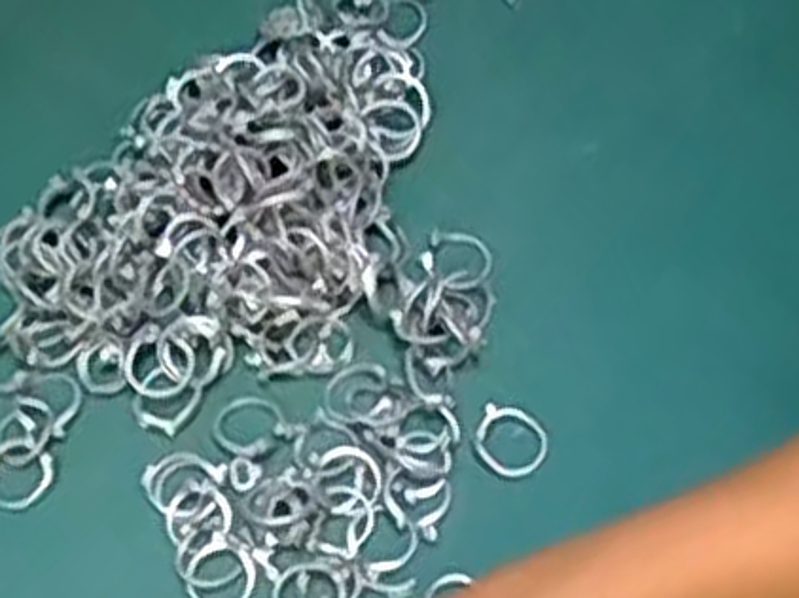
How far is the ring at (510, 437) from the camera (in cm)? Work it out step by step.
Edges: (510, 405), (510, 481)
True span ≈ 2.4 cm
Apparent span = 481 - 405 = 76 px
Focal length ≈ 1390 px
Depth = focal length · true span / apparent span = 1390 · 2.4 / 76 = 43.9 cm
